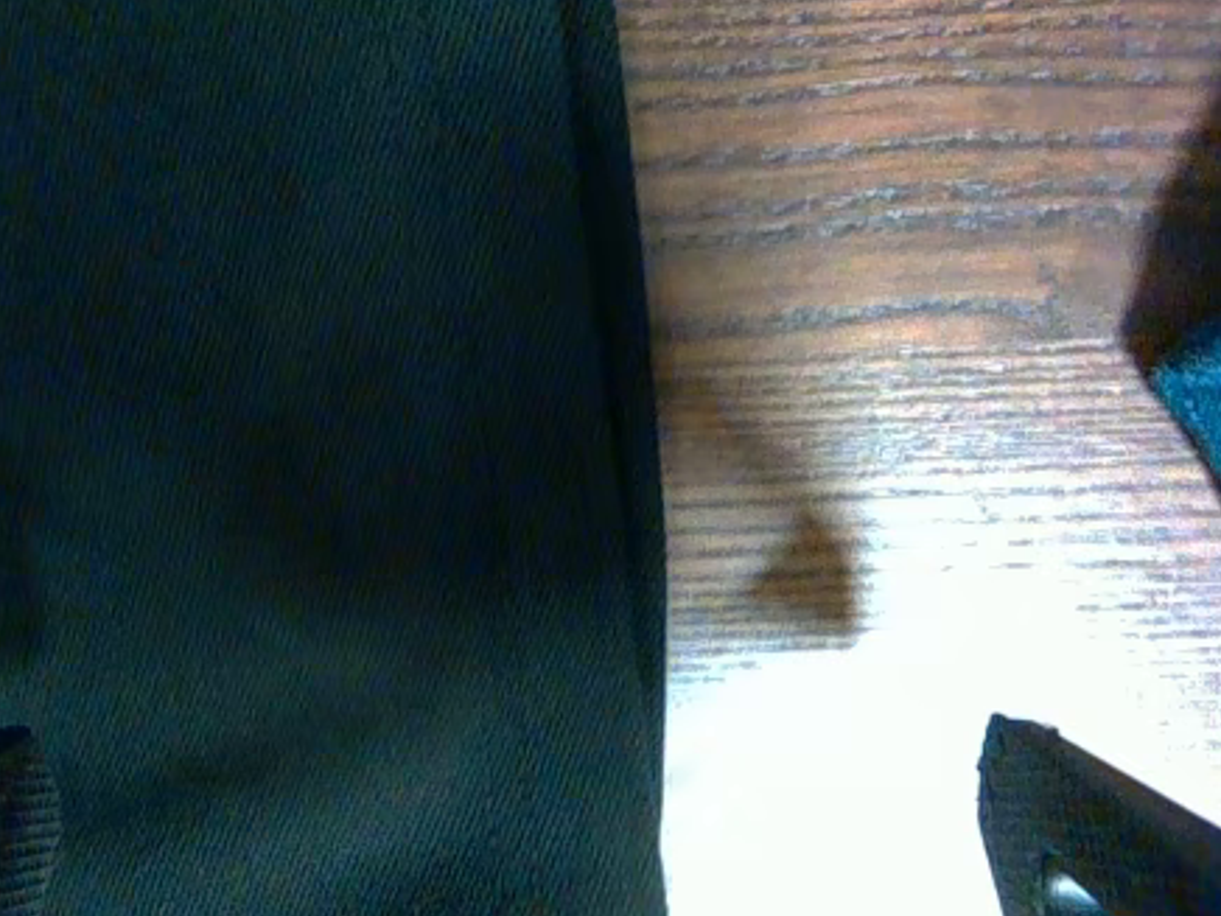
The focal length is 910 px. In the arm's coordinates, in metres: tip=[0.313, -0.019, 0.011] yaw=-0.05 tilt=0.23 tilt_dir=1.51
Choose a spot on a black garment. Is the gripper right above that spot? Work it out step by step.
Black garment: pixel (130, 413)
Where the gripper would land: (483, 697)
Gap right in the image ≈ -0.042 m
Gap up in the image ≈ 0.036 m
Image right, in the arm's axes = (cos(yaw), sin(yaw)) = (cos(-0.05), sin(-0.05)) = (0.999, -0.050)
Image up, in the arm's axes = (-sin(yaw), cos(yaw)) = (0.050, 0.999)
Move = gap right * image right + gap up * image up = -0.042 * (0.999, -0.050) + 0.036 * (0.050, 0.999) = (-0.040, 0.038) m
Goal = tip + move = (0.313, -0.019) + (-0.040, 0.038) = (0.273, 0.019) m
Length of the move = sqrt((-0.040)^2 + 0.038^2) = 0.055 m
Lined up (within 0.02 m)? 0.055 >= 0.02, so no
